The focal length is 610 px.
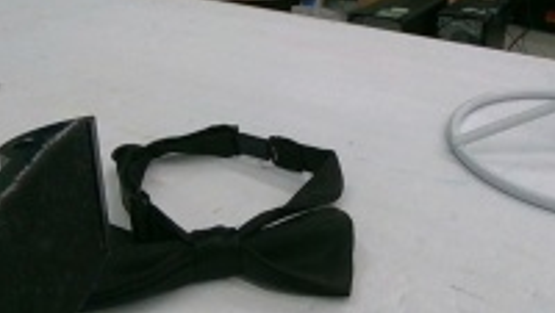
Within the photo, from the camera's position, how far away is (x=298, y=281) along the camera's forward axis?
19.9 cm

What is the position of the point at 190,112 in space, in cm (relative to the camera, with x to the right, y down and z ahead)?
(-4.8, -2.5, 33.7)

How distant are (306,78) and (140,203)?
0.191 meters

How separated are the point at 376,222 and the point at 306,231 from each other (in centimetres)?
4.1

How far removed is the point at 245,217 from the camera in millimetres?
243

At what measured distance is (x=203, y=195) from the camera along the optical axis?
25.9cm

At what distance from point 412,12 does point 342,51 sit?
51.86 inches

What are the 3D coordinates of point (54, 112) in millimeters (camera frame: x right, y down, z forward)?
(-124, -25, 342)

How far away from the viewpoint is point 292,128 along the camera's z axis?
1.035 feet

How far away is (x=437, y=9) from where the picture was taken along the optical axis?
5.831 feet

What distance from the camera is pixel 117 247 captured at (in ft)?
0.684

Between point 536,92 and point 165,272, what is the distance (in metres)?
0.254

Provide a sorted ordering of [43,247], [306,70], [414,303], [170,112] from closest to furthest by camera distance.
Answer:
[43,247] → [414,303] → [170,112] → [306,70]

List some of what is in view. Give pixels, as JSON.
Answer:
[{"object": "black bow tie", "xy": [228, 236]}]

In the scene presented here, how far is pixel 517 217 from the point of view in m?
0.238

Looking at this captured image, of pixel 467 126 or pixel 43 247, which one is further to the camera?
pixel 467 126

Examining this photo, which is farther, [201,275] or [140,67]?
[140,67]

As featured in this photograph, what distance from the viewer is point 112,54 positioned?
0.435 m
